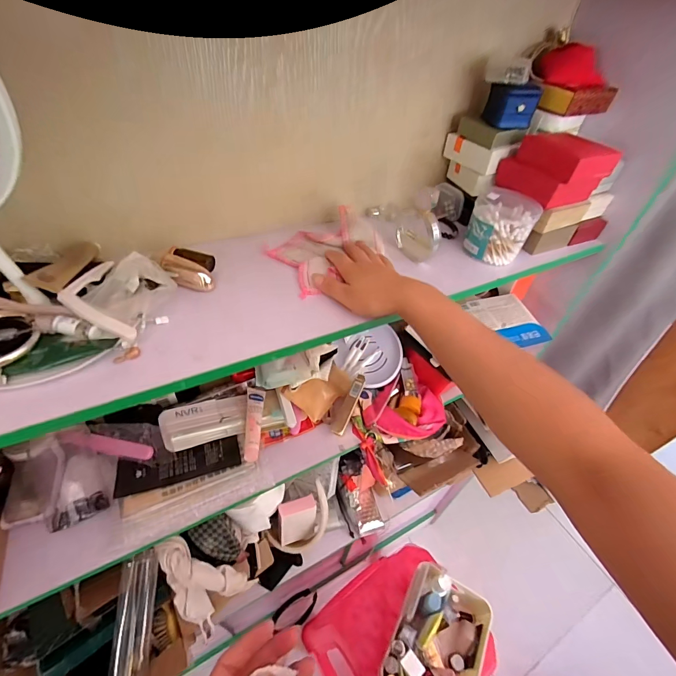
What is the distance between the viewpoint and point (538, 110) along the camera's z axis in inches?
20.30

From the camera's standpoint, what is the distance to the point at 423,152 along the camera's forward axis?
56.0cm

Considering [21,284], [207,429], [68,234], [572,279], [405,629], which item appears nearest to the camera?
[21,284]

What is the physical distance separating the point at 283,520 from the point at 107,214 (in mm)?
585

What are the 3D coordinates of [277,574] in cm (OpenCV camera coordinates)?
(-12.3, 48.1, 70.1)

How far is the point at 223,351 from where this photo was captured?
0.347 m

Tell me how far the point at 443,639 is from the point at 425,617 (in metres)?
0.087

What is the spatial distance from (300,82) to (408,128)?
0.623 ft

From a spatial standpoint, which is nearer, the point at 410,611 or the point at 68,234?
the point at 68,234

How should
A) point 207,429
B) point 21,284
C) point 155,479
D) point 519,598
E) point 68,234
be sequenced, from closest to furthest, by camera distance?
point 21,284, point 68,234, point 155,479, point 207,429, point 519,598

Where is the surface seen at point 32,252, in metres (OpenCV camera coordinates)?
(-0.337, -0.095, 0.381)

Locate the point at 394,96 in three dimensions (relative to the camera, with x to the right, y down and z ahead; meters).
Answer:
(0.079, -0.340, 0.487)

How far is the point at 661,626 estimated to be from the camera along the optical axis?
0.656ft

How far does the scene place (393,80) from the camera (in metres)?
0.472

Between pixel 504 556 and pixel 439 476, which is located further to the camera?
pixel 504 556

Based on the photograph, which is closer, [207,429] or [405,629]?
[207,429]

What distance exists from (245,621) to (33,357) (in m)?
1.114

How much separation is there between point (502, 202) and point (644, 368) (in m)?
1.180

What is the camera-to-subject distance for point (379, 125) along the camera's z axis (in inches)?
19.77

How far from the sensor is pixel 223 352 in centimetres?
34.6

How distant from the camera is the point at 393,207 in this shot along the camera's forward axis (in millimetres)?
585

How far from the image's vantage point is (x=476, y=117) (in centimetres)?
53.6

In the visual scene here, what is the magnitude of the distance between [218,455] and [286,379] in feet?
0.514
